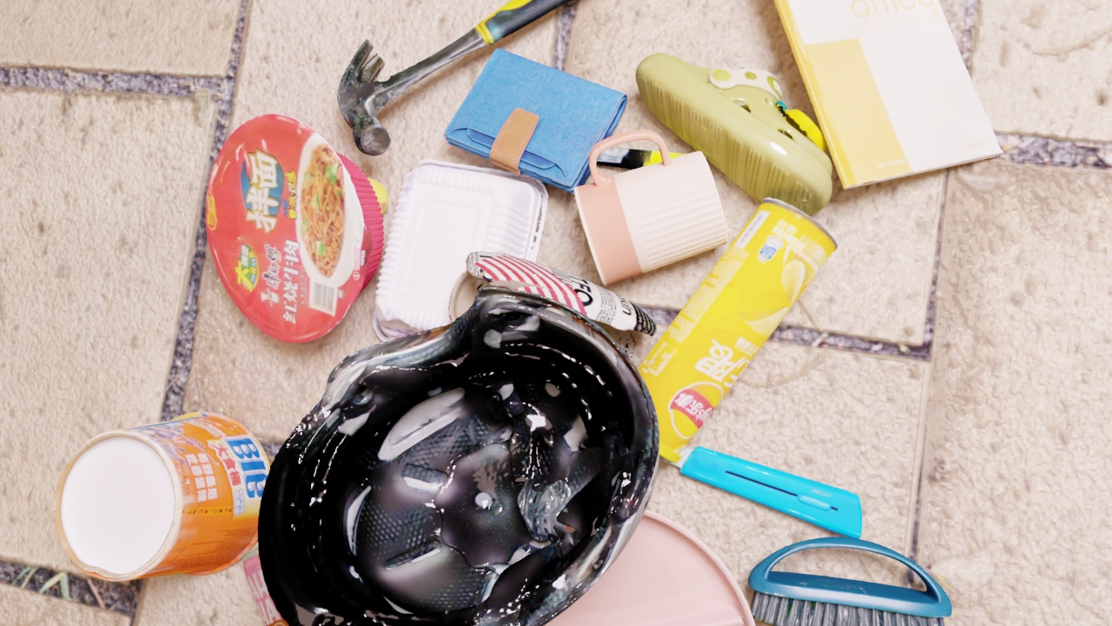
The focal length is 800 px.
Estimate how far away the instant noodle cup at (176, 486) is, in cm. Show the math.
Opposite edges: (56, 493), (263, 493)
Real size: about 18.0 cm
Apparent size = 263 - 56 = 207 px
Depth = focal length * real size / apparent size = 800 * 18.0 / 207 = 69.6 cm
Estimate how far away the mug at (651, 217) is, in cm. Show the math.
Opposite edges: (626, 132), (668, 265)
Real size: about 11.2 cm
Apparent size = sqrt((668 - 626)^2 + (265 - 132)^2) = 139 px
Depth = focal length * real size / apparent size = 800 * 11.2 / 139 = 64.5 cm
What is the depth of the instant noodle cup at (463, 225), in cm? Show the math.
Opposite edges: (432, 160), (432, 329)
Real size: about 14.6 cm
Apparent size = 329 - 160 = 169 px
Depth = focal length * real size / apparent size = 800 * 14.6 / 169 = 69.1 cm
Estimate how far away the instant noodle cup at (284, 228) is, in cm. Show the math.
Opposite edges: (288, 117), (288, 342)
Real size: about 19.6 cm
Apparent size = 342 - 117 = 225 px
Depth = focal length * real size / apparent size = 800 * 19.6 / 225 = 69.7 cm
